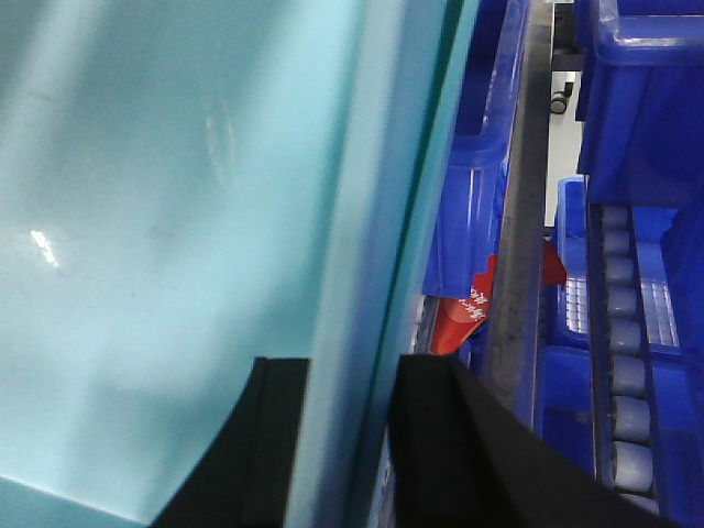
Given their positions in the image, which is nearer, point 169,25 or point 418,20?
point 418,20

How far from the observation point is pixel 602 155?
1.550 feet

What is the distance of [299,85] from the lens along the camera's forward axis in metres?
0.193

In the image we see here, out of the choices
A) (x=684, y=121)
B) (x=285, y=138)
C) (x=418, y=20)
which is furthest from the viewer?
(x=684, y=121)

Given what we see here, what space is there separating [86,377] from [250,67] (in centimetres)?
12.4

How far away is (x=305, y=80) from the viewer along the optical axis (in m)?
0.194

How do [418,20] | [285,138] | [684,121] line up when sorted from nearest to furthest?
[418,20] → [285,138] → [684,121]

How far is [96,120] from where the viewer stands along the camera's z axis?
19.6 cm

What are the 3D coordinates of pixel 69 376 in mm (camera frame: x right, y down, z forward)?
(-99, 46, 193)

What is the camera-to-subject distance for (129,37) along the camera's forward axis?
0.205 m

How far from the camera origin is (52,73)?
0.695 ft

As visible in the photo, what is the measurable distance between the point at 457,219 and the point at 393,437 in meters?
0.304

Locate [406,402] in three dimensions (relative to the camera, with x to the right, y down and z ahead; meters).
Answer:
(0.010, 0.028, 0.096)

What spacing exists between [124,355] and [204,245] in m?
0.049

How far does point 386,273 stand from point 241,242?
0.294ft

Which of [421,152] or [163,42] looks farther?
[163,42]

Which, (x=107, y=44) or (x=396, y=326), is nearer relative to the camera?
(x=396, y=326)

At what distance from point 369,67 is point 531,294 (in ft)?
1.166

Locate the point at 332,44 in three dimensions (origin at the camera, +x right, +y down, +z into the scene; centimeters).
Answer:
(-0.6, -7.3, 19.6)

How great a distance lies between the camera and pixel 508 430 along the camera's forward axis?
8.3 centimetres

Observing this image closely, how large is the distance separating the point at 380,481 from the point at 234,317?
9.2cm

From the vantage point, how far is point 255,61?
19.4cm

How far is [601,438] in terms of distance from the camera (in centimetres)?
38.9
